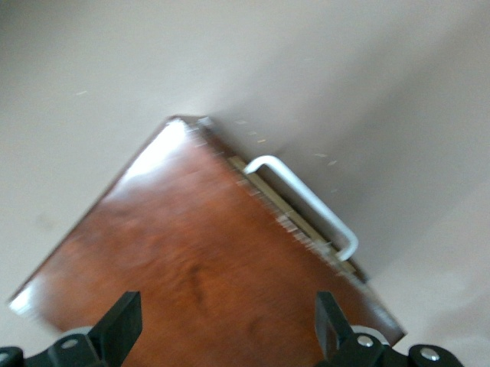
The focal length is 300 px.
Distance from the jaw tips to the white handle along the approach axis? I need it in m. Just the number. 0.36
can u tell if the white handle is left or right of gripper right
